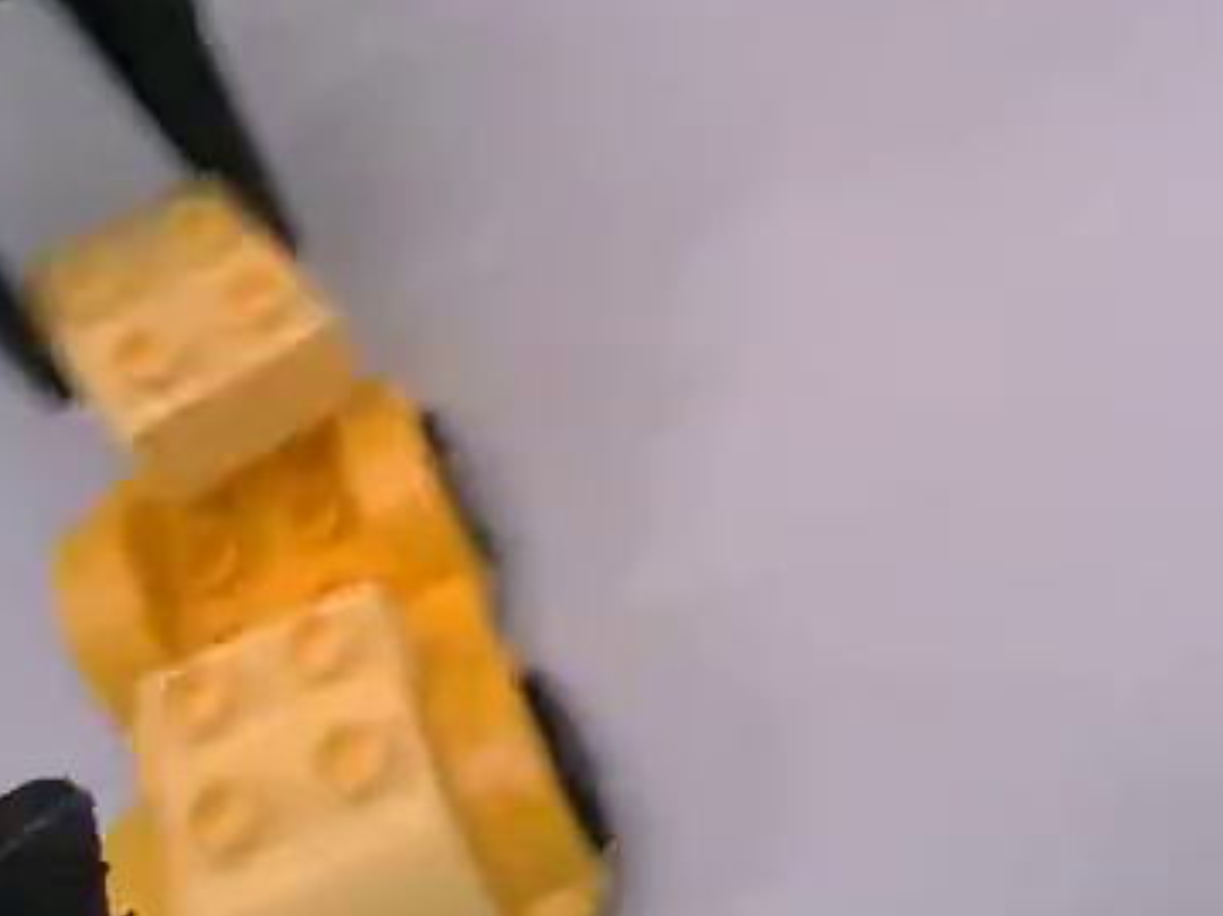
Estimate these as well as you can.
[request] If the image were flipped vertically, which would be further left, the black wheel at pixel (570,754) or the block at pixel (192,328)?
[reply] the block
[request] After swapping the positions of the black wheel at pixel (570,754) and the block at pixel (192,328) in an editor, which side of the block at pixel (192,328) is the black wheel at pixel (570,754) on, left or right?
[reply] left
